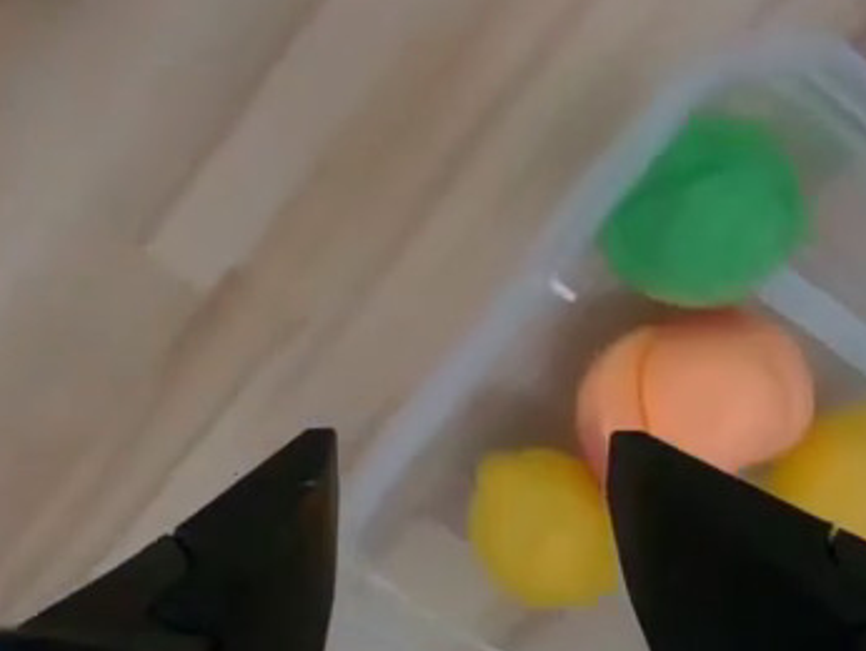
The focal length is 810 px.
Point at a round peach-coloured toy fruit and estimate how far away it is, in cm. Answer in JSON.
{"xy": [702, 379], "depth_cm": 20.9}
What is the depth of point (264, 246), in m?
0.233
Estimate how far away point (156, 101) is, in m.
0.219
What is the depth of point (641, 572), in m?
0.095
